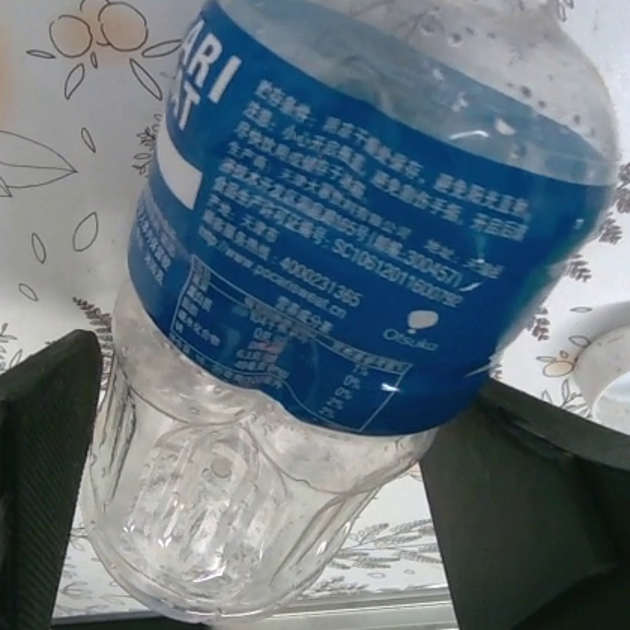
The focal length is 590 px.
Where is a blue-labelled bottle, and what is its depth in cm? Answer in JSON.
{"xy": [385, 167], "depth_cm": 7.4}
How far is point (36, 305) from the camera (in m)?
0.157
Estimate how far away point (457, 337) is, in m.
0.084
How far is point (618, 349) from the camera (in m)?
0.154
